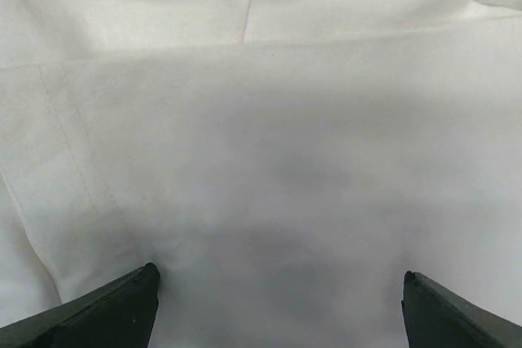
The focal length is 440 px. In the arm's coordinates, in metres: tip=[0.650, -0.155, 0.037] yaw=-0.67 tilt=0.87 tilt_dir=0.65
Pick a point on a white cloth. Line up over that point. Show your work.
White cloth: pixel (293, 132)
Spot straight below the gripper: (269, 272)
Offset right in the picture ≈ 0.007 m
Offset up in the picture ≈ 0.052 m
Picture right, in the arm's axes = (cos(yaw), sin(yaw)) = (cos(-0.67), sin(-0.67)) = (0.784, -0.621)
Picture up, in the arm's axes = (-sin(yaw), cos(yaw)) = (0.621, 0.784)
Move = offset right × picture right + offset up × picture up = 0.007 × (0.784, -0.621) + 0.052 × (0.621, 0.784) = (0.038, 0.036) m
New position = tip + move = (0.650, -0.155) + (0.038, 0.036) = (0.688, -0.119) m
Length of the move = √(0.038² + 0.036²) = 0.052 m
Lined up already (within 0.02 m)? 0.052 ≥ 0.02, so no
